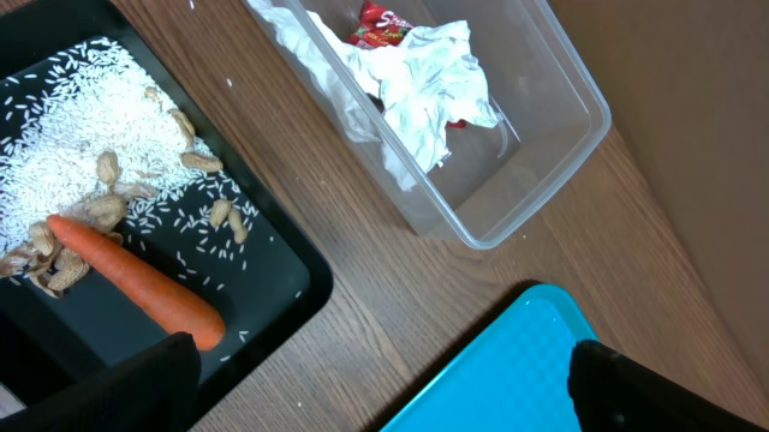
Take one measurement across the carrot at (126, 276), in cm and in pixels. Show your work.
Actual span ≈ 13.5 cm
Edge pixels: (48, 225), (220, 339)
Span in pixels = sqrt((220 - 48)^2 + (339 - 225)^2) = 206 px
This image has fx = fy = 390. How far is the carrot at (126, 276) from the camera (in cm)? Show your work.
Depth = focal length * actual span / span in pixels = 390 * 13.5 / 206 = 25.6 cm
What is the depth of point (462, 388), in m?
0.368
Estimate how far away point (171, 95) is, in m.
0.295
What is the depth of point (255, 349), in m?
0.302
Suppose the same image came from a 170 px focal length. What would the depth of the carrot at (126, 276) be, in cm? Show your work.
Depth = focal length * actual span / span in pixels = 170 * 13.5 / 206 = 11.1 cm
